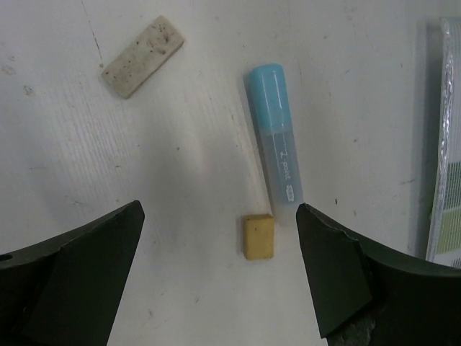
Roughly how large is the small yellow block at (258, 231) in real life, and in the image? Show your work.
True size ≈ 3.5 cm
Endpoints: (258, 214), (259, 260)
Size in pixels = √((259 - 258)² + (260 - 214)²) = 46 px
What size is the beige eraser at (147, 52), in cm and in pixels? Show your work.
True size ≈ 5.5 cm
Endpoints: (112, 88), (173, 26)
Size in pixels = √((173 - 112)² + (88 - 26)²) = 87 px
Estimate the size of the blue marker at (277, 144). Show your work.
True size ≈ 12.1 cm
Endpoints: (264, 65), (291, 222)
Size in pixels = √((291 - 264)² + (222 - 65)²) = 159 px
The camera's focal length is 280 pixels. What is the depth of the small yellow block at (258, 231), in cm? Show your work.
Distance = focal length · true size / size in pixels = 280 · 3.5 / 46 = 21.3 cm
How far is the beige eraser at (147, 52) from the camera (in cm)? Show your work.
Distance = focal length · true size / size in pixels = 280 · 5.5 / 87 = 17.7 cm
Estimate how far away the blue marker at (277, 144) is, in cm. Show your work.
Distance = focal length · true size / size in pixels = 280 · 12.1 / 159 = 21.3 cm
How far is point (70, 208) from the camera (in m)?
0.20
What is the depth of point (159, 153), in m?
0.20
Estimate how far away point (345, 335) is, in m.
0.09
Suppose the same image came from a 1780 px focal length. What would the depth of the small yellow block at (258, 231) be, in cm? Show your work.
Distance = focal length · true size / size in pixels = 1780 · 3.5 / 46 = 135.4 cm
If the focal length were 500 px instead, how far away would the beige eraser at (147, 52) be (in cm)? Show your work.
Distance = focal length · true size / size in pixels = 500 · 5.5 / 87 = 31.6 cm
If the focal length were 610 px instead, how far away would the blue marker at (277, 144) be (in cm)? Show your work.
Distance = focal length · true size / size in pixels = 610 · 12.1 / 159 = 46.4 cm
